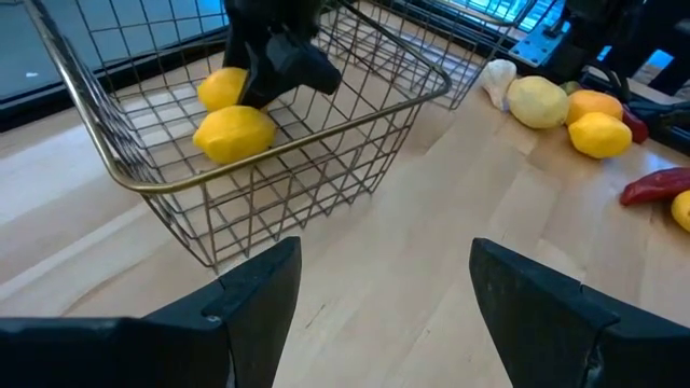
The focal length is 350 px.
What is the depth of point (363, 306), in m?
0.260
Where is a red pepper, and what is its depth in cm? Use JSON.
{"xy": [664, 183], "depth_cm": 37.2}
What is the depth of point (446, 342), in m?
0.252
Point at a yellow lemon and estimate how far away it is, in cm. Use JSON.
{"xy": [219, 91], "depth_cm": 32.7}
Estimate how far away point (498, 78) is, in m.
0.458
